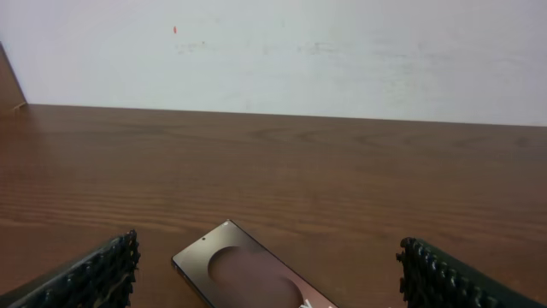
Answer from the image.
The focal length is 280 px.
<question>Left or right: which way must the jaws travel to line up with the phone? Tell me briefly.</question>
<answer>The phone is positioned to the gripper's left.</answer>
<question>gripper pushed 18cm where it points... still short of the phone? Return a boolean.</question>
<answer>False</answer>
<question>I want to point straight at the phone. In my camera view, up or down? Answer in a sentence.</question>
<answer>In the camera picture, the jaws need to travel toward the phone by going down.</answer>
